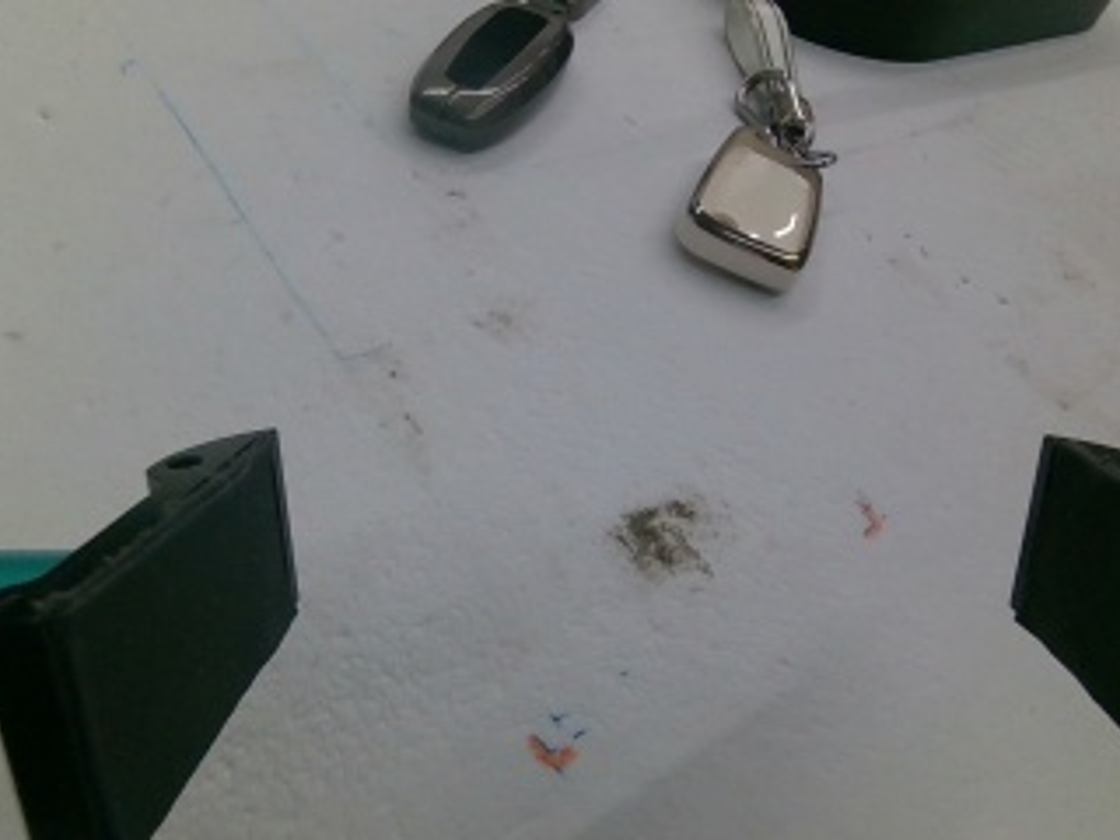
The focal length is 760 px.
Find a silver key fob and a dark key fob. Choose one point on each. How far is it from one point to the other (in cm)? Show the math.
Silver key fob: pixel (743, 229), depth ≈ 22.7 cm
Dark key fob: pixel (488, 75), depth ≈ 25.1 cm
Gap across the image ≈ 9.8 cm
Depth gap = 25.1 − 22.7 = 2.4 cm
Total distance = √(gap across the image² + depth gap²) = √(9.8² + 2.4²) = 10.1 cm
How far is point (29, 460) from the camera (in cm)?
15.5
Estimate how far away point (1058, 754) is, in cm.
16.0
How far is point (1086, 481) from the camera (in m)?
0.085
